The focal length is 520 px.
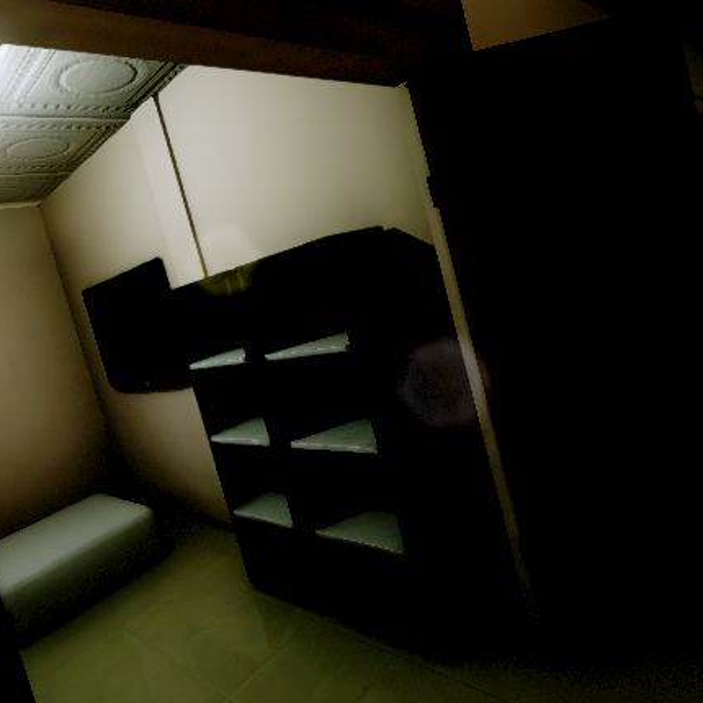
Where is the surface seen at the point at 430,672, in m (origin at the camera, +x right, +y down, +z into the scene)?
(0.29, 1.21, 2.10)

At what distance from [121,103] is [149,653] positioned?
2.91m

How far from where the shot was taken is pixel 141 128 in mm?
2984

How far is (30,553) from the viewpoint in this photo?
3.17 metres

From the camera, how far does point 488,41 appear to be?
15.9ft

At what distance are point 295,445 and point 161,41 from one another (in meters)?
1.68

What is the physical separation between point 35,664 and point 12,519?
1755 mm

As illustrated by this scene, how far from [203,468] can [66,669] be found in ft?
4.44

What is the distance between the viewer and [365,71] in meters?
1.52

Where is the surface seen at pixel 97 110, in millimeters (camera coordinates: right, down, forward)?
(-1461, -1387, 2815)

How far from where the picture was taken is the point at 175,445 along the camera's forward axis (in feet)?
12.7

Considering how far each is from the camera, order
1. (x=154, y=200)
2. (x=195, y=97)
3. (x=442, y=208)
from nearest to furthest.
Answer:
(x=442, y=208) → (x=195, y=97) → (x=154, y=200)

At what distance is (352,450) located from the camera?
6.86 ft

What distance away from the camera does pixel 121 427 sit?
14.6ft

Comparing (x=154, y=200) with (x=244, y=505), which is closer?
(x=244, y=505)

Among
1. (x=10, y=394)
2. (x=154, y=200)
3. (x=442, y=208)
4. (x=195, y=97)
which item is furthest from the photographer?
(x=10, y=394)

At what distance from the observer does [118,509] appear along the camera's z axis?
11.6ft

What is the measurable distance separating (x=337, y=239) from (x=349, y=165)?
17.8 inches

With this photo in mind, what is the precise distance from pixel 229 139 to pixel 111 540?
251 centimetres

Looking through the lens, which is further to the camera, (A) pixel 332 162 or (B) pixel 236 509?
(B) pixel 236 509

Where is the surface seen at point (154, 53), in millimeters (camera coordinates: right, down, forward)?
(-427, -647, 1061)

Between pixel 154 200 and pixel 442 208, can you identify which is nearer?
pixel 442 208

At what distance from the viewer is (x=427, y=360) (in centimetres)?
219
